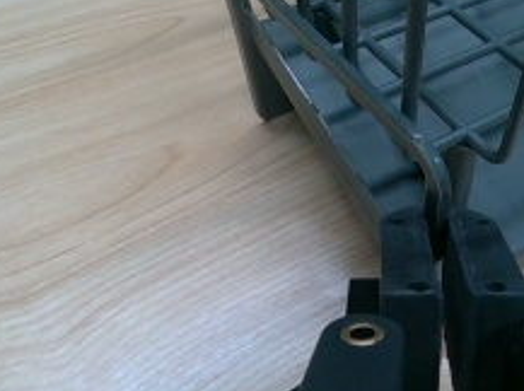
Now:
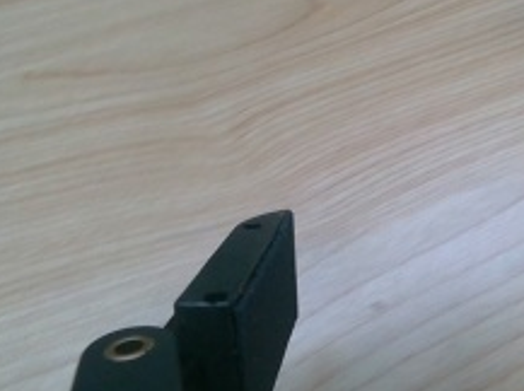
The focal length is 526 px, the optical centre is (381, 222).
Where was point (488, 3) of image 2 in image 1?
hidden
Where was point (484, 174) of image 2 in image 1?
hidden
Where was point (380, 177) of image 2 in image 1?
[242, 378]
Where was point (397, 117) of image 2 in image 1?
[262, 296]
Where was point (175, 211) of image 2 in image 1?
out of view
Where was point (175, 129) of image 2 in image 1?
[0, 337]
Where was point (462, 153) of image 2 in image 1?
hidden
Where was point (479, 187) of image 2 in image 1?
hidden
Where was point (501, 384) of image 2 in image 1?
out of view
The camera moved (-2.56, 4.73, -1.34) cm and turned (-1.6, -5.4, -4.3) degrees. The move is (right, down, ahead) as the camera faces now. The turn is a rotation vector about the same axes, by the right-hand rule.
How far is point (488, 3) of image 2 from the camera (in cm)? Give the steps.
In image 1: hidden, so can't triangulate
Depth ≈ 19.1 cm
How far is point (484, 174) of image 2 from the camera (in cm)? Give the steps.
In image 1: hidden, so can't triangulate
Depth ≈ 15.4 cm
